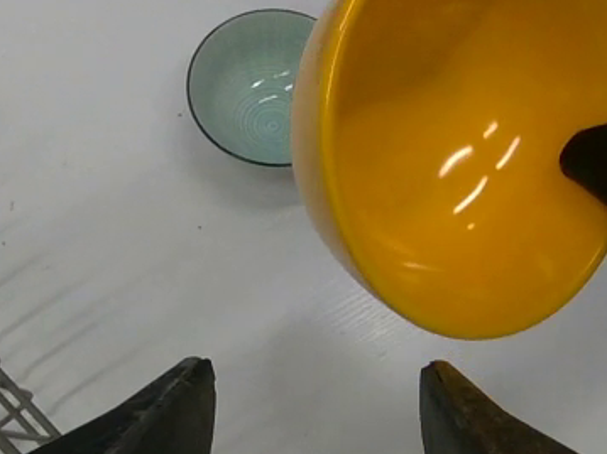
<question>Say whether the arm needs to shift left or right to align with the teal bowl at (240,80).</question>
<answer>Left</answer>
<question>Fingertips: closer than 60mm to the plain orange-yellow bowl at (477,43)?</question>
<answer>No</answer>
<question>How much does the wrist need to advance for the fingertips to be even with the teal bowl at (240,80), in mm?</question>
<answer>Approximately 314mm</answer>
